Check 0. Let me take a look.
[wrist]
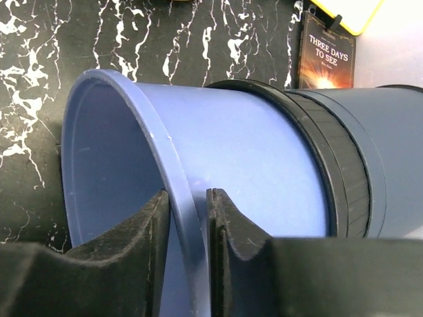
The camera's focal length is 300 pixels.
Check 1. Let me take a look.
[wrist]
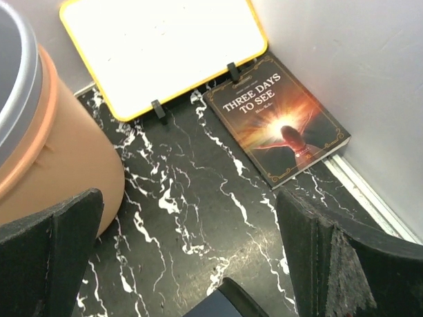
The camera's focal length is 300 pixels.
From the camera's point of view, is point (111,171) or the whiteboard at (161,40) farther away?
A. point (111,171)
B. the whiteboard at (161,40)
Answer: B. the whiteboard at (161,40)
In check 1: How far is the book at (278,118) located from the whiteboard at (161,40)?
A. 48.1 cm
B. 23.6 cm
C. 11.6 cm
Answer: B. 23.6 cm
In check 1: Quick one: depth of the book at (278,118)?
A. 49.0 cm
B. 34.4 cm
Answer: A. 49.0 cm
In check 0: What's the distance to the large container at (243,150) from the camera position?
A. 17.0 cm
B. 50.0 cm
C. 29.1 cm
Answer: A. 17.0 cm
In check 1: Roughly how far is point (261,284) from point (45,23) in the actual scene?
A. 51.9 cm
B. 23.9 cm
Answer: A. 51.9 cm
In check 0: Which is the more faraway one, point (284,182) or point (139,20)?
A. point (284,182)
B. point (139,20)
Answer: B. point (139,20)
